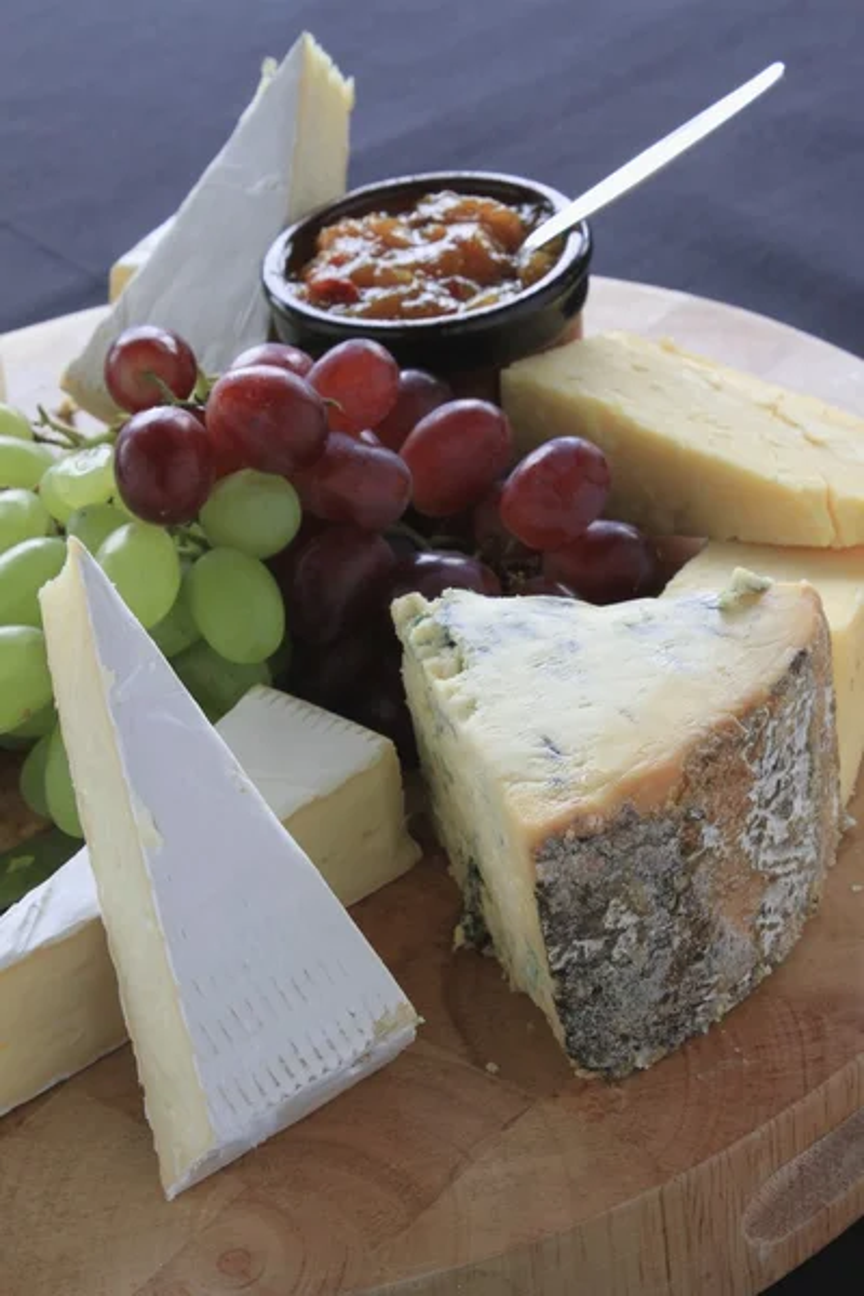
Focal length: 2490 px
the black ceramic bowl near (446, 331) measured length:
7.2 centimeters.
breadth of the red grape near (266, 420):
2.0 centimeters.
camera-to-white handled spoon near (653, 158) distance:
57.5 centimeters.
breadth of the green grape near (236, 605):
1.7 centimeters.
